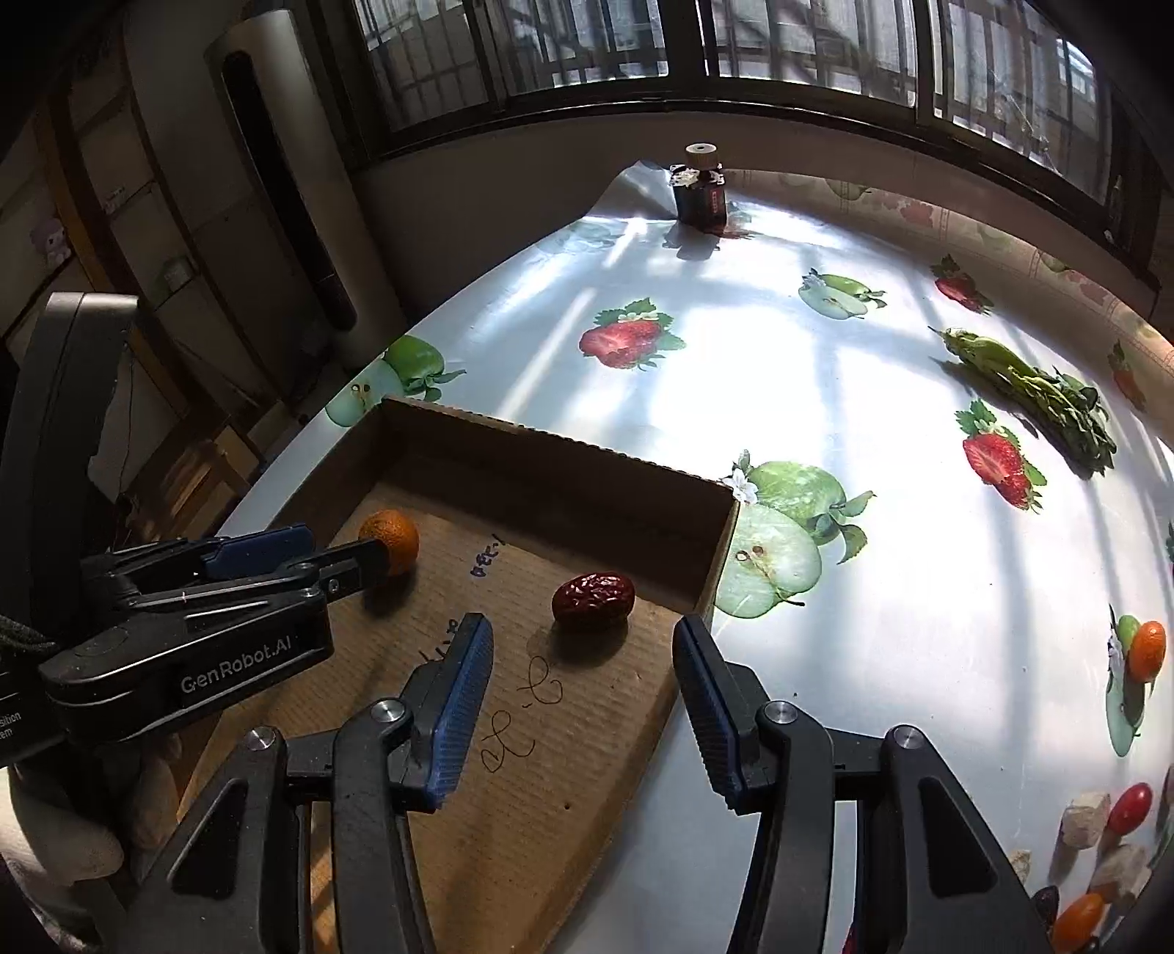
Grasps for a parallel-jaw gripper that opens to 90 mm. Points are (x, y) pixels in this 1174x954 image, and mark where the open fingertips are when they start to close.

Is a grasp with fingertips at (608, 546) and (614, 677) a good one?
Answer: Yes

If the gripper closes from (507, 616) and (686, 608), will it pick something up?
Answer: No

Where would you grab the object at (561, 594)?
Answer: [[594, 565], [596, 656]]

